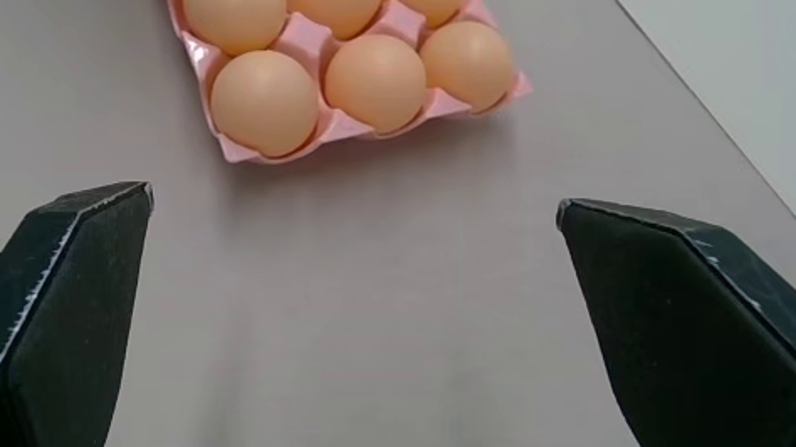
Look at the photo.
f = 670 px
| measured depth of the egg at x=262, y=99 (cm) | 22.8 |
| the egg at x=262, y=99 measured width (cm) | 3.8 |
